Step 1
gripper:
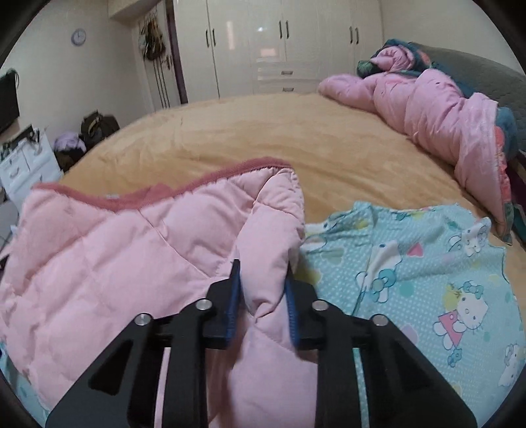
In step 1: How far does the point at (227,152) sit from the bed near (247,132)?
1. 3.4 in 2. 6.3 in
2

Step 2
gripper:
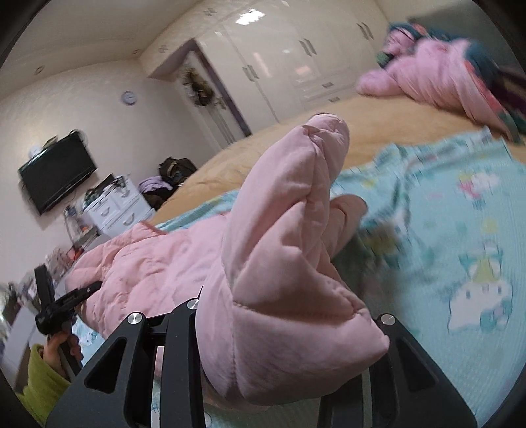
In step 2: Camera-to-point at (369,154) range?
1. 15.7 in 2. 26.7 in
1

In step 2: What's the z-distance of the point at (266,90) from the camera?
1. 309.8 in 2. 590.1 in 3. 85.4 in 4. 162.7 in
3

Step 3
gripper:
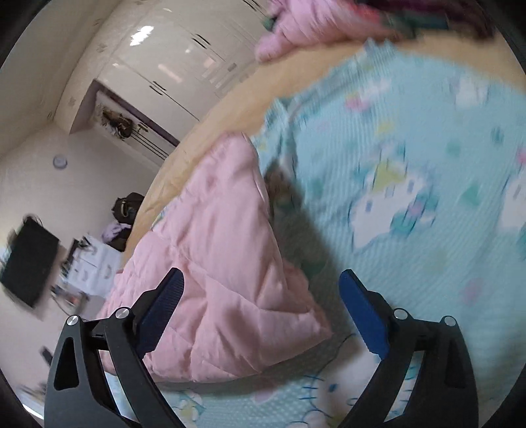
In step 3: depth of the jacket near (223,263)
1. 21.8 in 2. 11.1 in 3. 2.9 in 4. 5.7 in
4

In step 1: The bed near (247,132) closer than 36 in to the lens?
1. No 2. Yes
2

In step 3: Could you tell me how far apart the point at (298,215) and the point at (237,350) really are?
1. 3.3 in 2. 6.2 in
2

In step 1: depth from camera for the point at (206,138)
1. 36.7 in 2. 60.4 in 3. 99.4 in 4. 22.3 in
4

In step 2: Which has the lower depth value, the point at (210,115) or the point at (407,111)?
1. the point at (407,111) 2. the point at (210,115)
1

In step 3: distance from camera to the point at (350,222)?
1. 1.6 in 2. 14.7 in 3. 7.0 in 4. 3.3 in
3

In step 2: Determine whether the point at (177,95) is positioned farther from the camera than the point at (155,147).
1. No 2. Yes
2

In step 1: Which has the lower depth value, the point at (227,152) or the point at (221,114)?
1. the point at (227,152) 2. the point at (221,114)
1

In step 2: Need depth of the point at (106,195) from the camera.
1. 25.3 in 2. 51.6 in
2

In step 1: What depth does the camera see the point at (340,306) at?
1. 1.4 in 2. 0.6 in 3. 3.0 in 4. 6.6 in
4

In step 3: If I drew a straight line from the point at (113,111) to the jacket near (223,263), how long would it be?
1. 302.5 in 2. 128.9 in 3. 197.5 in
2

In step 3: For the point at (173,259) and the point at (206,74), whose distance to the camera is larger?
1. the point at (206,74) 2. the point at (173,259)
1

